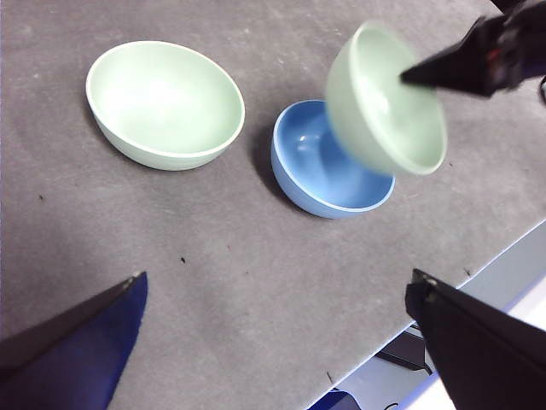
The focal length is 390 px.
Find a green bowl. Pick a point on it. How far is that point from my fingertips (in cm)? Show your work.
Where the fingertips would meet: pixel (279, 283), depth ≈ 13.3 cm
Green bowl: pixel (387, 121), depth ≈ 40.3 cm
Ahead = object depth - fingertip depth = 40.3 - 13.3 = 27.0 cm
Right of the fingertips ≈ 11.3 cm
Down from the fingertips ≈ -11.4 cm
Straight-line distance = √(ahead² + right² + down²) = √(27.0² + 11.3² + (-11.4)²) = 31.4 cm
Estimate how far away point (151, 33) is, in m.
0.456
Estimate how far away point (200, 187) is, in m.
0.379
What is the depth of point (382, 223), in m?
0.443
